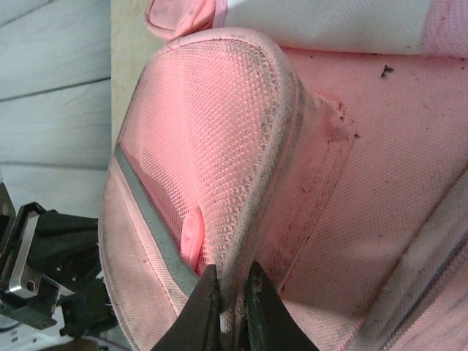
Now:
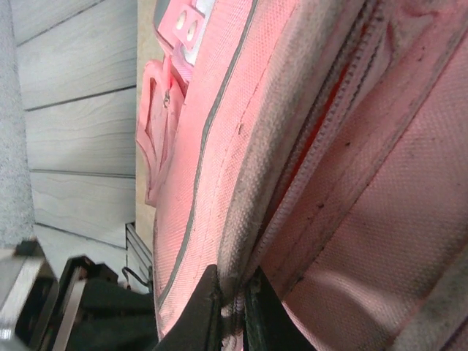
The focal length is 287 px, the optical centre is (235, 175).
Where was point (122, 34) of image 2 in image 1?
[95, 26]
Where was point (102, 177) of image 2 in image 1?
[77, 169]
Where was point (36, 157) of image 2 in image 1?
[8, 150]
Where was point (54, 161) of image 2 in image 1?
[26, 153]
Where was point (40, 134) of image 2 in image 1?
[11, 126]
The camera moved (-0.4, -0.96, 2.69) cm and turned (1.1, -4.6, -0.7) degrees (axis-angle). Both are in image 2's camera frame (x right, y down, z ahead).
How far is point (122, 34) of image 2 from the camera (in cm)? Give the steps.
Match in image 1: (95, 26)
Lens distortion: small
With the camera's turn undone = (95, 26) rotated by (-1.1, 4.6, 0.7) degrees = (125, 36)
Parallax in x = 125 - 122 = 3 px, too small to triangulate
Depth by eye ≈ 65.4 cm
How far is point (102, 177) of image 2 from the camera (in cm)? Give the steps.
Match in image 1: (77, 169)
Lens distortion: small
With the camera's turn undone = (77, 169) rotated by (-1.1, 4.6, 0.7) degrees = (106, 173)
Parallax in x = 106 - 102 = 4 px, too small to triangulate
Depth by eye ≈ 71.8 cm
